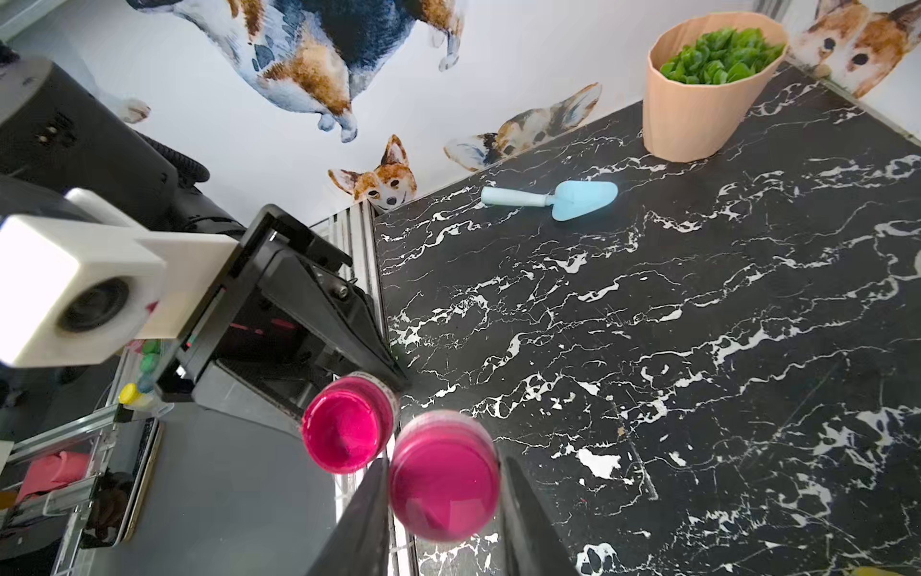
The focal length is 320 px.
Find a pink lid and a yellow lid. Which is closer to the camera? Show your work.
Pink lid: at (446, 464), depth: about 8.6 cm
Yellow lid: at (129, 394), depth: about 54.4 cm
Compare the depths: 8.6 < 54.4
Closer: pink lid
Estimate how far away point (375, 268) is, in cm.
55.4
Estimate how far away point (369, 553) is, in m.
0.062
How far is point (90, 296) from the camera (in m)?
0.084
